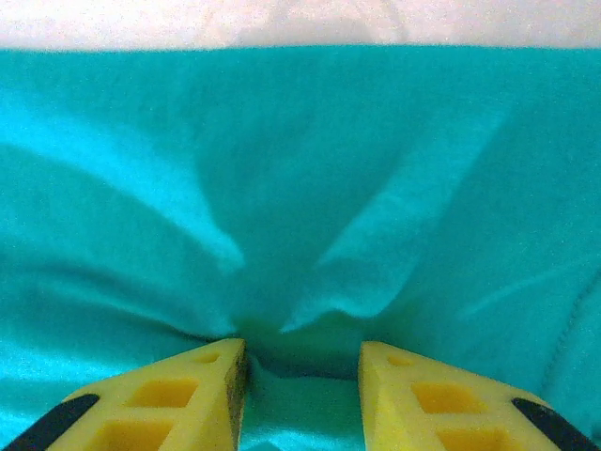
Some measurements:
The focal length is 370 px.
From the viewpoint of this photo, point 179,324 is 8 centimetres away.
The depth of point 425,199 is 8 centimetres.
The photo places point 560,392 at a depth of 10 centimetres.
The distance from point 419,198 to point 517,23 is 4 centimetres.
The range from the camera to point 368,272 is 8 centimetres.
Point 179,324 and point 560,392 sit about 10 centimetres from each other.
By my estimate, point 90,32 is 7 centimetres from the camera.
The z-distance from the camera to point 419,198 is 8 centimetres.
